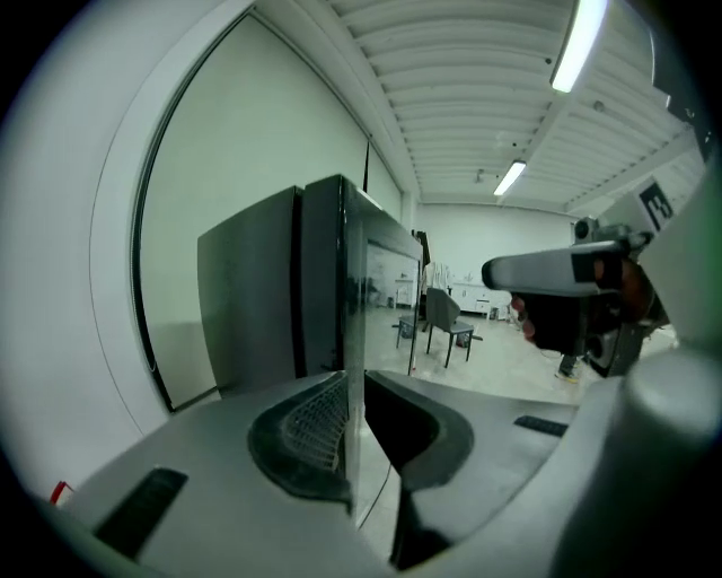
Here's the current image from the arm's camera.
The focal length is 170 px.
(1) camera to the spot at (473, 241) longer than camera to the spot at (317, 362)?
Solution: Yes
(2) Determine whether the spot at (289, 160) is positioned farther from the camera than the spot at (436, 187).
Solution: No
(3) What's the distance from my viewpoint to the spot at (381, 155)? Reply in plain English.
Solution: Roughly 2.06 m from the viewpoint.
